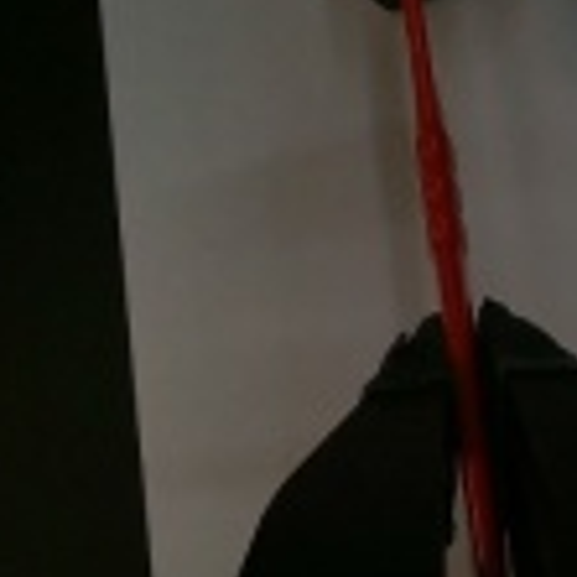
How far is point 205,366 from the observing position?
0.788ft

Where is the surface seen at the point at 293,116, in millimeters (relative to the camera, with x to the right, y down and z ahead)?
(2, -35, 227)

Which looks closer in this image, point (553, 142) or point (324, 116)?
point (553, 142)

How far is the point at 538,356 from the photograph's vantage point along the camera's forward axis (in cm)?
11.1

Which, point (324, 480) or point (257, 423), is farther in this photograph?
point (257, 423)

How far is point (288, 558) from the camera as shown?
7.8 cm

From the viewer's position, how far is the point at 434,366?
0.367ft

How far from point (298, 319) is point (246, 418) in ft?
0.086

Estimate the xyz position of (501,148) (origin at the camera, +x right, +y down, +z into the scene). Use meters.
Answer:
(0.054, -0.026, 0.199)

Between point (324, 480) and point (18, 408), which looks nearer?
point (324, 480)

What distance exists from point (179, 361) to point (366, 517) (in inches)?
6.56

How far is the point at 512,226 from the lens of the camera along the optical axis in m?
0.198

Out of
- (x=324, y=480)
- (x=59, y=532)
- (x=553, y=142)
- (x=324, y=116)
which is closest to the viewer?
(x=324, y=480)

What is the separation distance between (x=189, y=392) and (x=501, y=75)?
4.38 inches

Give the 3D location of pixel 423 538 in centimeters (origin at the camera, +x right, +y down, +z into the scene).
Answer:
(1.3, 1.8, 7.8)

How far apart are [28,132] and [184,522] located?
0.342ft

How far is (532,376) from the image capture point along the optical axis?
4.15 inches

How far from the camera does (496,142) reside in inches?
7.86

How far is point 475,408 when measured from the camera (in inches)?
4.47

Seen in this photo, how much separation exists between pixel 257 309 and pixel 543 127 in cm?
8.7

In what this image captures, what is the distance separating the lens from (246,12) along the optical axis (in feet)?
0.766

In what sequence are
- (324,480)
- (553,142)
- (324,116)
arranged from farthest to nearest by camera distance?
(324,116), (553,142), (324,480)

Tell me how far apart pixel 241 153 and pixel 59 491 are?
9.8 cm
